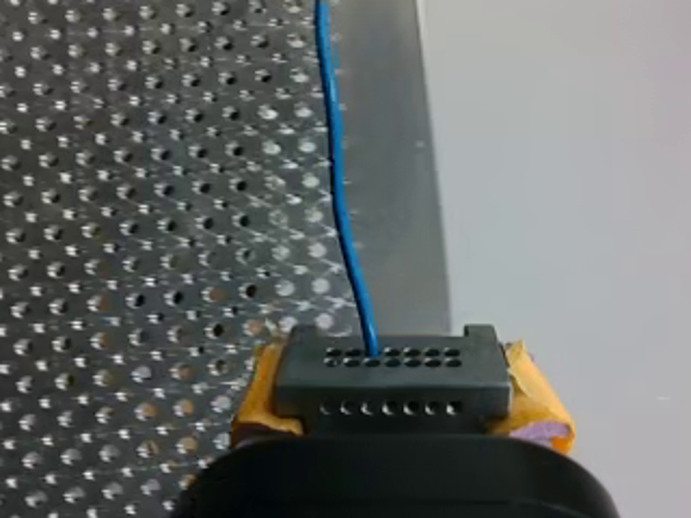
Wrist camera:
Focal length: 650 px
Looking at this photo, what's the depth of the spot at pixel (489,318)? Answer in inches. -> approximately 14.9 inches
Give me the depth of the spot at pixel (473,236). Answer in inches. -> approximately 14.9 inches
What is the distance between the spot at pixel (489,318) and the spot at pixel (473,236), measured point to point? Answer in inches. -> approximately 1.9 inches
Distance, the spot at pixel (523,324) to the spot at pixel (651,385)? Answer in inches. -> approximately 3.5 inches
